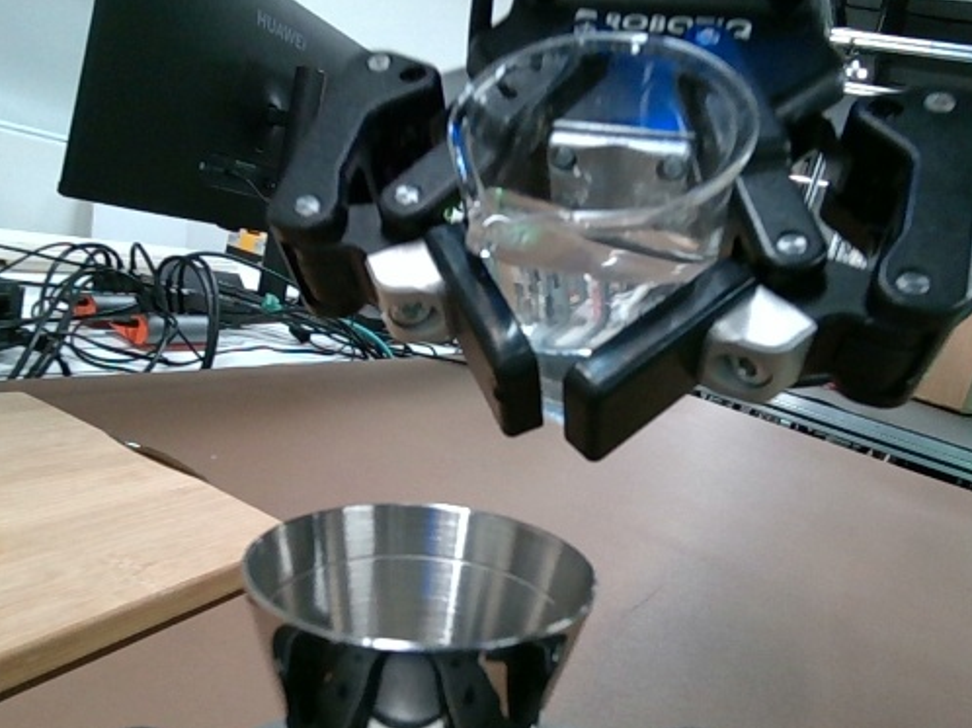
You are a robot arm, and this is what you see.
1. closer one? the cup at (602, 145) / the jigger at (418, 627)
Closer: the jigger
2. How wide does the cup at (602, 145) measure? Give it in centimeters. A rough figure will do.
My estimate is 7 centimeters.
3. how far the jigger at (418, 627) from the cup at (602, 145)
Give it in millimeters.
About 110 millimeters apart.
